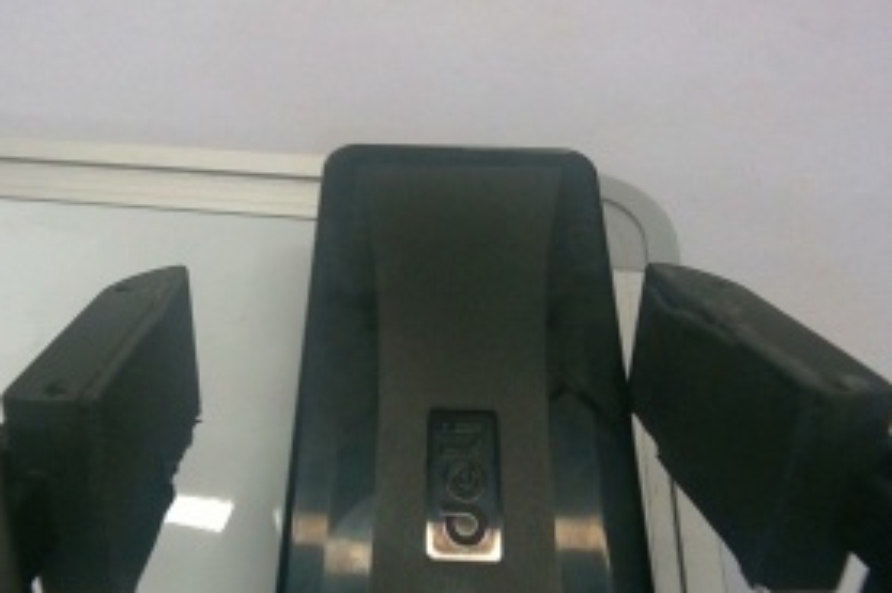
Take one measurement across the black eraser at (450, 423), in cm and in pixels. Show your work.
True size ≈ 4.6 cm
Edge pixels: (296, 423), (630, 423)
Size in pixels = 630 - 296 = 334 px
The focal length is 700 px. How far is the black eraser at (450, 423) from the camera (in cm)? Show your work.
Distance from the camera = focal length × true size / size in pixels = 700 × 4.6 / 334 = 9.6 cm
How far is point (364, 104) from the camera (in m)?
0.188
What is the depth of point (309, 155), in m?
0.163
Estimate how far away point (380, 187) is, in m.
0.124
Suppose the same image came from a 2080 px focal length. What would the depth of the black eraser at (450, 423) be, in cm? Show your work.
Distance from the camera = focal length × true size / size in pixels = 2080 × 4.6 / 334 = 28.6 cm
